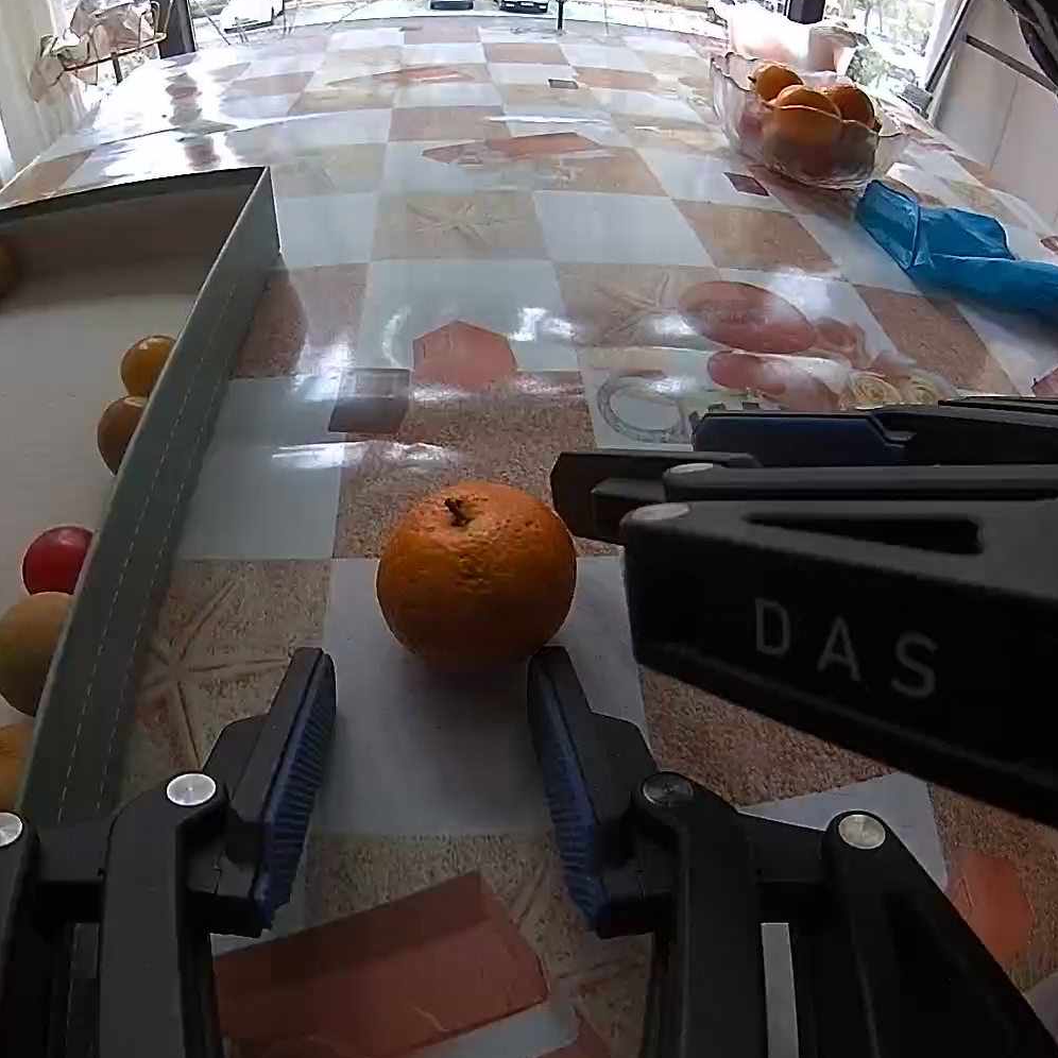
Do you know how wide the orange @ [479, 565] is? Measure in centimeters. 3.5
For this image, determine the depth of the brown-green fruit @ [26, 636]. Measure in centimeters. 10.6
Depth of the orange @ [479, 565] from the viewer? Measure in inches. 4.3
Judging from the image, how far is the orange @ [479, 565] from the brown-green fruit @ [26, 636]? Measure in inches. 3.4
